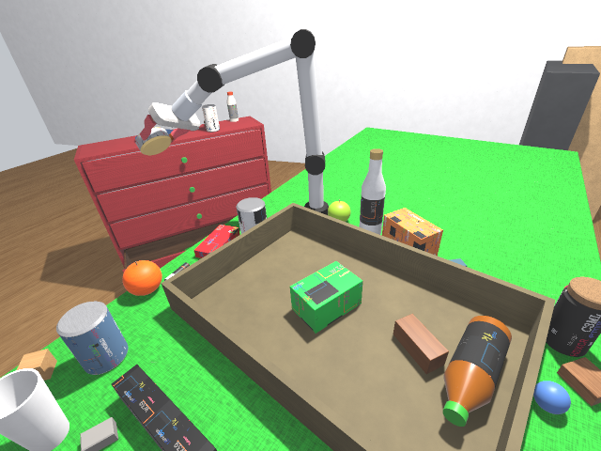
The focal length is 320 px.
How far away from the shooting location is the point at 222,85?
753mm

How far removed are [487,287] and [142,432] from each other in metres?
0.633

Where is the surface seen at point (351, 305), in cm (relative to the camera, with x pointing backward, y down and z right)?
(-63.2, 16.1, 10.2)

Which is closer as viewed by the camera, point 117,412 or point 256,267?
point 117,412

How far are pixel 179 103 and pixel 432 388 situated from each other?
2.613 feet

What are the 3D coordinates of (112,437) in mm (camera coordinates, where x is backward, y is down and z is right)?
(-453, 303, -270)

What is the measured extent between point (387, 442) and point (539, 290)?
46.8 centimetres

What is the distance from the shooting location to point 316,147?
826mm

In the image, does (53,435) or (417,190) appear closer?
(53,435)

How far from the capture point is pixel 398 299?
65.7 cm

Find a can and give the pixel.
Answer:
(93, 337)

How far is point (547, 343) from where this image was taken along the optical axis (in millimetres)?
547

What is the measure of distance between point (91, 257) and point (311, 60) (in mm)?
2076

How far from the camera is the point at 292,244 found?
0.835 m

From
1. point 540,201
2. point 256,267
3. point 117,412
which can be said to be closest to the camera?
point 117,412

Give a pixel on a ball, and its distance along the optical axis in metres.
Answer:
[551,397], 0.444 metres

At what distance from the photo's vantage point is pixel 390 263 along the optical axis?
0.731m

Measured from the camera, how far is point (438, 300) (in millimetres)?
649

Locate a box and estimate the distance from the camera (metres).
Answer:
[216,240], 0.835 metres

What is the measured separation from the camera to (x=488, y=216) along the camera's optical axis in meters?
0.904

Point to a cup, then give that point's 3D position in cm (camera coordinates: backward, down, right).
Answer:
[32,416], at (-41.1, 24.9, -34.9)
